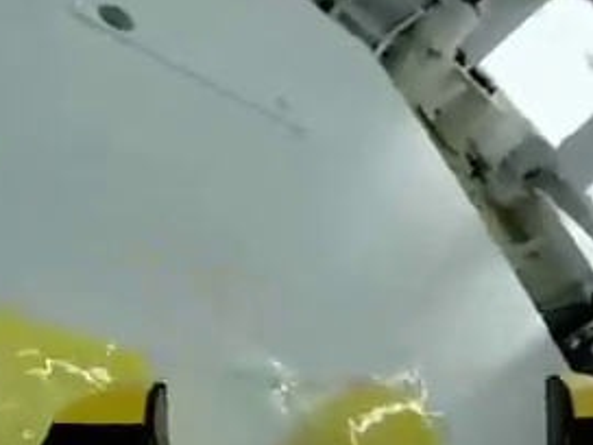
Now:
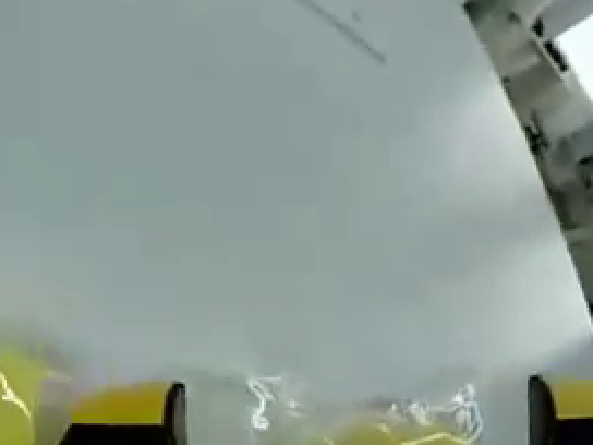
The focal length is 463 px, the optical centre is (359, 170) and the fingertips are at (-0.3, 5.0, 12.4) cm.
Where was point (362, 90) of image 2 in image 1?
[299, 165]
